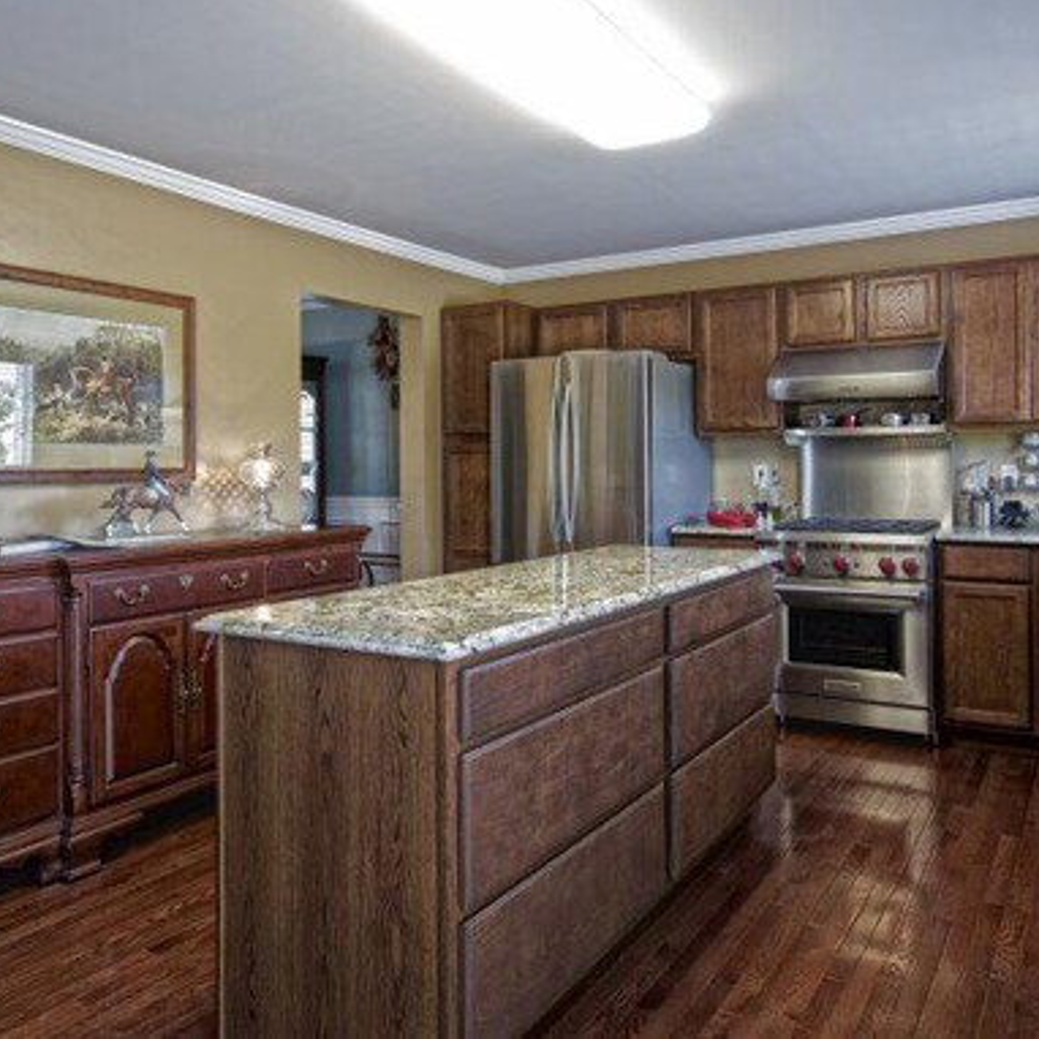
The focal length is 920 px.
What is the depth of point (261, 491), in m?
4.043
